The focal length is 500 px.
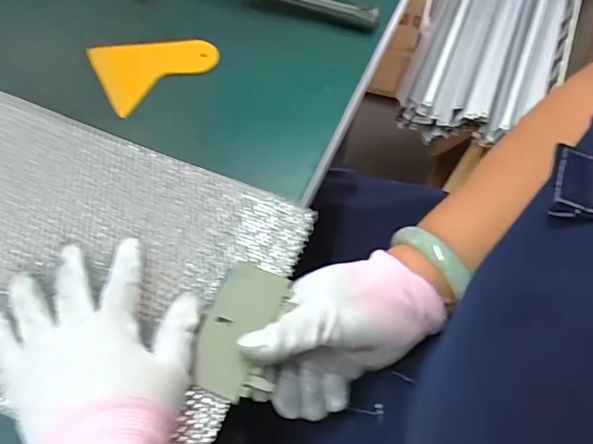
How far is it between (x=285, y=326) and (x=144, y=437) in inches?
3.89

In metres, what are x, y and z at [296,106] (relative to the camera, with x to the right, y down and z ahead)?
(0.000, -0.112, 0.486)

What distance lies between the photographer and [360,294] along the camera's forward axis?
12.05 inches

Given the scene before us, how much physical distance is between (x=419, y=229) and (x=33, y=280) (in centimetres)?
25.5

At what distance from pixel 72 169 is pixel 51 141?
1.23 inches

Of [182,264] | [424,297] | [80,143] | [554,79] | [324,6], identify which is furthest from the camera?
[554,79]

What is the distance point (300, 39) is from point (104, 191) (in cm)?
22.3

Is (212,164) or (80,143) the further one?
(212,164)

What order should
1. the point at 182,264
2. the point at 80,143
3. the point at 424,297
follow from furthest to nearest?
the point at 80,143 → the point at 182,264 → the point at 424,297

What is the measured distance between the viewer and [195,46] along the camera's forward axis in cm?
45.1

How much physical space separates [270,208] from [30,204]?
0.587 feet

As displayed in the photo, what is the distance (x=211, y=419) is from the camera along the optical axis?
0.306 metres

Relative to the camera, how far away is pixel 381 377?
0.346 metres

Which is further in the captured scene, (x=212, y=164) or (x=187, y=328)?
(x=212, y=164)

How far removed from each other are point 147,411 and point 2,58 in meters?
0.406

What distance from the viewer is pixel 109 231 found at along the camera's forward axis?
366mm

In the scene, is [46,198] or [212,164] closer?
[46,198]

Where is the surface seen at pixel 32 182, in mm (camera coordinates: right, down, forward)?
(-200, -30, 382)

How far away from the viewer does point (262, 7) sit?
0.472 metres

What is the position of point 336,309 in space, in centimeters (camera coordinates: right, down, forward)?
(2.4, 5.2, 30.3)

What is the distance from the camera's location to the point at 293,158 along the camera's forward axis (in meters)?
0.506

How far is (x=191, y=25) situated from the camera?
0.469 metres

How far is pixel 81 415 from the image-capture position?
253 mm
